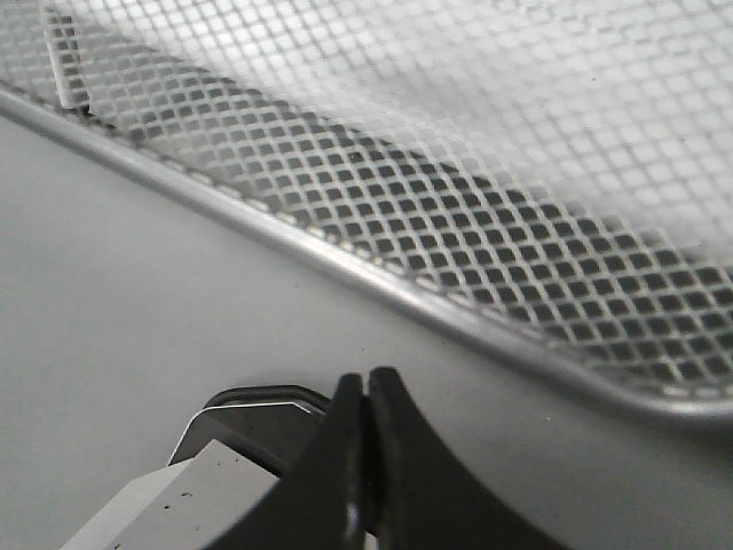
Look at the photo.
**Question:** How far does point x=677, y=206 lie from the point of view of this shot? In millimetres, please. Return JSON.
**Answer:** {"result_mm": 185}

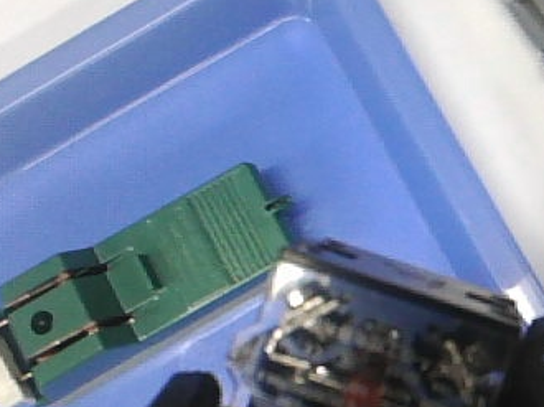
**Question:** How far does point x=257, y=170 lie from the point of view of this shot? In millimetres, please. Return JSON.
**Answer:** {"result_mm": 310}

